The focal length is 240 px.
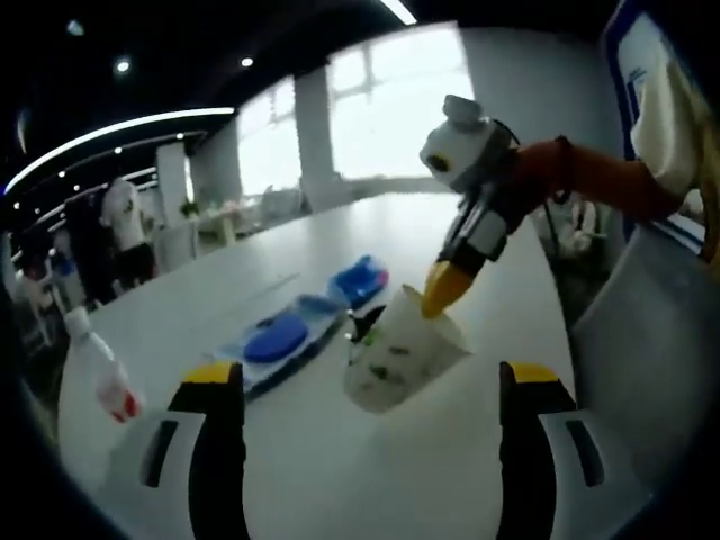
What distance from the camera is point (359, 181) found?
2.71 meters

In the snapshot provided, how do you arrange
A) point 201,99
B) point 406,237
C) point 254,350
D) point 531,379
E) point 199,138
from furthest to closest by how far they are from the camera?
point 199,138 → point 201,99 → point 406,237 → point 254,350 → point 531,379

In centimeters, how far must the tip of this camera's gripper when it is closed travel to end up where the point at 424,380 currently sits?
4.3

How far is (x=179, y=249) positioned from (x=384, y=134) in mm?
2265

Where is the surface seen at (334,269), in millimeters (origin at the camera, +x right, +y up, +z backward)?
(-83, -10, -565)

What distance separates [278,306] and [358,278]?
0.16 metres

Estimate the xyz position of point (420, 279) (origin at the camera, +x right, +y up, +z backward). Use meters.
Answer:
(0.101, -0.029, -0.471)

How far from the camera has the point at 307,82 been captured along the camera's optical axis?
8.300ft

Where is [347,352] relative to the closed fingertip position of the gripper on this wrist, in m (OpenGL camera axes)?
(-0.027, -0.064, -0.172)

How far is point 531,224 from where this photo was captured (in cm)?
80.8

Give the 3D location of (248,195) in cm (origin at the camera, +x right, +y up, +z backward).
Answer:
(-227.3, 130.7, -392.8)

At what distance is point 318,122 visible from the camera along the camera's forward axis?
8.865 feet

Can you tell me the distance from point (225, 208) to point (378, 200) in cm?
247.2

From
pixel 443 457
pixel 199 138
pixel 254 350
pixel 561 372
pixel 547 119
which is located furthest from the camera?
pixel 199 138

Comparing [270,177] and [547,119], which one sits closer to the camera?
[547,119]

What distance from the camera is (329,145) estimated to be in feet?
9.08

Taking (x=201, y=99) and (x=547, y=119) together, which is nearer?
(x=547, y=119)

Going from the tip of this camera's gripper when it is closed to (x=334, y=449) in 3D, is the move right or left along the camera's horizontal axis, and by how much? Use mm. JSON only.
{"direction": "left", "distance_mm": 29}

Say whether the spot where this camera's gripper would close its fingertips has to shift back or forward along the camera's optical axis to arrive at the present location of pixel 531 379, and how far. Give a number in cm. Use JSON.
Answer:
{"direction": "back", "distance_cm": 5.0}

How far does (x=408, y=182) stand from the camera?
241.7 centimetres

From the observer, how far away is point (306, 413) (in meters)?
0.21

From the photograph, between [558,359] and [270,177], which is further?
[270,177]

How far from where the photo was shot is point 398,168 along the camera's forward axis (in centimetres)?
243.1

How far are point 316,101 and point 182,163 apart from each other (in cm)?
376.5

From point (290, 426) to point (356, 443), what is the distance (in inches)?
2.74

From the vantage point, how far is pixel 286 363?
27.7cm

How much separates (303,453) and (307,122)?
3469 mm
